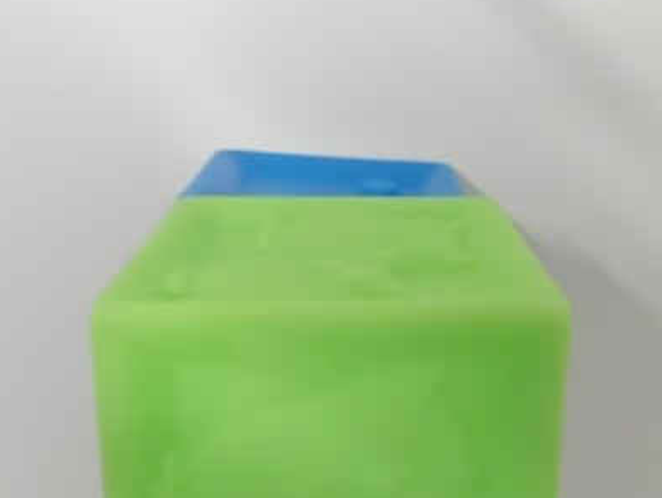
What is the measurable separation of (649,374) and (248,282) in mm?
132

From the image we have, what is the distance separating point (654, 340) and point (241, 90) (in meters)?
0.111

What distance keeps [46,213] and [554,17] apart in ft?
0.388

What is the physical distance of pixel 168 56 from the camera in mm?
184

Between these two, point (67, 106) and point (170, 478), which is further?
point (67, 106)

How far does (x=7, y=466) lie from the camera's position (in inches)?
8.31

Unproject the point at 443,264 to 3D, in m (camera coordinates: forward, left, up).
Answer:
(0.113, -0.015, -0.002)

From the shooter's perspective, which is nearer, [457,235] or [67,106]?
[457,235]

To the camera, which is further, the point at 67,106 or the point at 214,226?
the point at 67,106

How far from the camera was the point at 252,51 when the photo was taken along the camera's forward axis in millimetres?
183

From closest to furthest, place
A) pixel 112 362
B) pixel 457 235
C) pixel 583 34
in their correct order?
pixel 112 362 → pixel 457 235 → pixel 583 34

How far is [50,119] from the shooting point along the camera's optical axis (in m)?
0.188

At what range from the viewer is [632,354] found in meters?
0.201

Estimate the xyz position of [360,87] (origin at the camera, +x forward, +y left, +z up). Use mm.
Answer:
(185, -6, 35)

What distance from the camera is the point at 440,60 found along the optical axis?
0.600ft

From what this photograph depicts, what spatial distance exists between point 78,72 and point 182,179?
3.1cm

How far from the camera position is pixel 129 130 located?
18.8 cm

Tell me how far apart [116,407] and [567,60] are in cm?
12.7

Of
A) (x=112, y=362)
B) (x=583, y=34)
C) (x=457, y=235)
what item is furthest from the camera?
(x=583, y=34)

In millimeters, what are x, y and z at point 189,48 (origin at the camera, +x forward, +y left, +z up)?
(183, 30, 43)

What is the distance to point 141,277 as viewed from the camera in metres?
0.106

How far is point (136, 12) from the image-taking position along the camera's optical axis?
0.596 ft

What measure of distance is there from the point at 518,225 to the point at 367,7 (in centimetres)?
5.8
